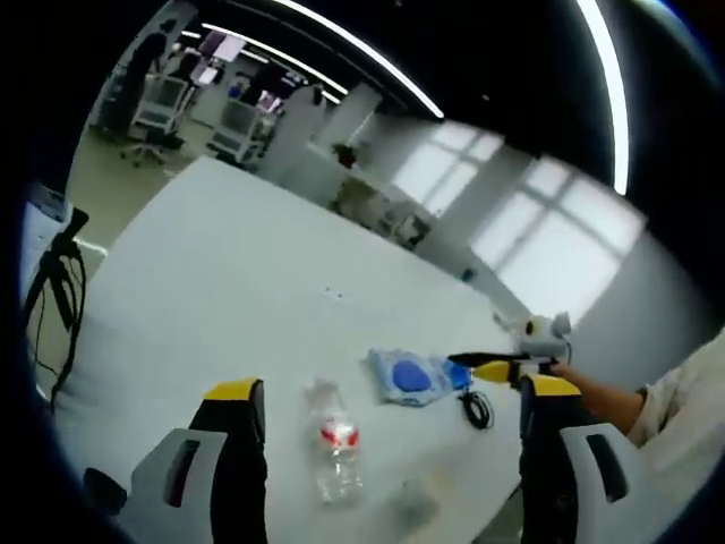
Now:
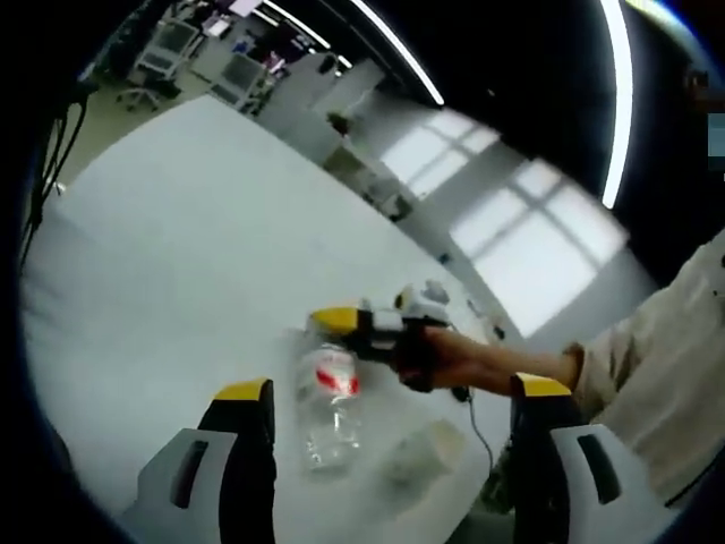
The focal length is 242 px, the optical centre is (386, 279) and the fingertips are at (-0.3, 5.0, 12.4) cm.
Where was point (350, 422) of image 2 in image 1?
[356, 464]
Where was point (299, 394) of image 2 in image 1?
[312, 445]
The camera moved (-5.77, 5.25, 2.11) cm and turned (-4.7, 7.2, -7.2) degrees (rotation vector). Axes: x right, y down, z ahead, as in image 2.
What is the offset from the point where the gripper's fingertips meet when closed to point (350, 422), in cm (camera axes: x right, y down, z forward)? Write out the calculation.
Match in image 1: (356, 464)
Lens distortion: too large to triangulate
Depth ~ 23.3 cm
Right of the camera ~ -4.0 cm
Down from the camera ~ 15.8 cm
Offset = (right, down, depth) - fingertips = (-4.0, 15.8, 23.3) - (-0.3, 5.0, 12.4) = (-3.7, 10.8, 10.9) cm
Would closing now pinch that exact spot? no
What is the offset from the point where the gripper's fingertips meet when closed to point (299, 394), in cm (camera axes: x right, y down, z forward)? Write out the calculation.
Match in image 1: (312, 445)
Lens distortion: too large to triangulate
Depth ~ 21.4 cm
Right of the camera ~ -8.9 cm
Down from the camera ~ 11.7 cm
Offset = (right, down, depth) - fingertips = (-8.9, 11.7, 21.4) - (-0.3, 5.0, 12.4) = (-8.6, 6.7, 9.0) cm
Would closing now pinch that exact spot? no
